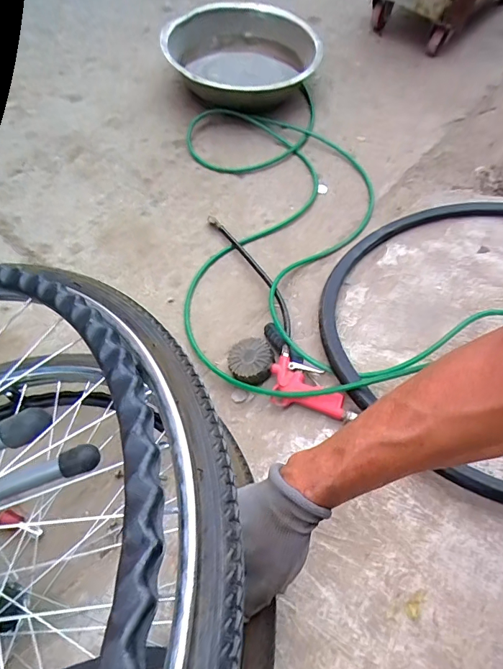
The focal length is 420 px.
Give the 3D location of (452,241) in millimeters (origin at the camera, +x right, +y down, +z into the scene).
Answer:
(380, -177, 794)

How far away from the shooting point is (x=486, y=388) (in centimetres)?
28.8

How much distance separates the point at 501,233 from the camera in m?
0.787

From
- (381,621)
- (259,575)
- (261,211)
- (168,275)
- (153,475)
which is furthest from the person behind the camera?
(261,211)

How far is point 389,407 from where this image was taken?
12.95 inches

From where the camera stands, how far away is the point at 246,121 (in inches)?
38.63

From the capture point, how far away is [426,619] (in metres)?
0.429

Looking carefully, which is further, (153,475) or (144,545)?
(153,475)

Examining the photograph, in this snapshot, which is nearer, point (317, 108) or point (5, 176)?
point (5, 176)

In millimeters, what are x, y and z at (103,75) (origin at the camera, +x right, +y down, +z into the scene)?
(-365, -638, 1056)

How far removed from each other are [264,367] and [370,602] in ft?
1.048

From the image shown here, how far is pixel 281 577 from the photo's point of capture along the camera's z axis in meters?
0.329

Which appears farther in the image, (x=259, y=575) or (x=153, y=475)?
(x=259, y=575)

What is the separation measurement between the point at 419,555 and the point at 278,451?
8.01 inches

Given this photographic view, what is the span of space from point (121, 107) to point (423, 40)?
38.21 inches

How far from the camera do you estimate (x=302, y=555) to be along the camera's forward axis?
1.104 feet

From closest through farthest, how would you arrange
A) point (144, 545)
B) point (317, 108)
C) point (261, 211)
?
point (144, 545) → point (261, 211) → point (317, 108)

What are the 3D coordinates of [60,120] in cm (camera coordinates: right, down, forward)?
(-43.0, -48.4, 96.7)

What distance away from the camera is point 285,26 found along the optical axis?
108.0cm

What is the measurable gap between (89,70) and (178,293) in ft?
2.356

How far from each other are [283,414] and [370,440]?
0.292 metres

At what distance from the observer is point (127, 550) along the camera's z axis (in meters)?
0.210

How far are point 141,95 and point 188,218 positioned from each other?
40.4cm
